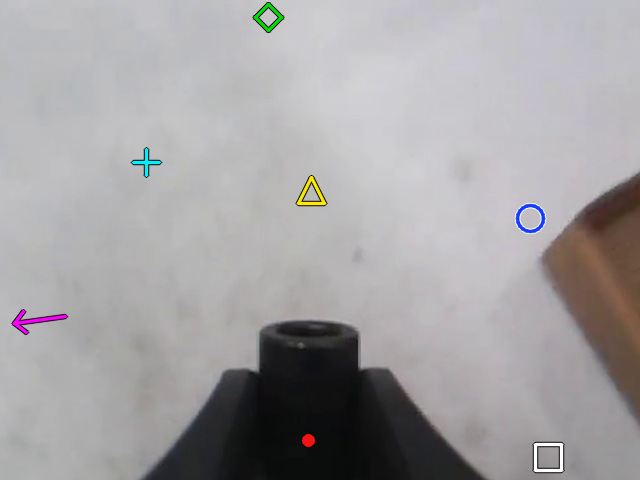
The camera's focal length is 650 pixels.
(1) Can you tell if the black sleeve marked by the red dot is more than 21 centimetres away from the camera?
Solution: no
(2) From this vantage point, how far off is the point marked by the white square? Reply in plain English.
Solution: The distance from the camera to the point marked by the white square is 25.3 centimetres.
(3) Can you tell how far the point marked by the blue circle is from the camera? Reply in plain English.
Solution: The point marked by the blue circle appears at a camera distance of 27.2 centimetres.
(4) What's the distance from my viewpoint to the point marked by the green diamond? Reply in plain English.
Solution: The estimated depth of the point marked by the green diamond from the camera is 28.7 centimetres.
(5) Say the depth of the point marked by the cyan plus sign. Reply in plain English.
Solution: The distance from the camera to the point marked by the cyan plus sign is 27.8 centimetres.
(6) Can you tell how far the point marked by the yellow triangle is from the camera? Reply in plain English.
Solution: The point marked by the yellow triangle lies at roughly 27.5 centimetres from the camera.
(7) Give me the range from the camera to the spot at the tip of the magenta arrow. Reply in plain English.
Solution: The estimated depth of the spot at the tip of the magenta arrow from the camera is 26.9 centimetres.
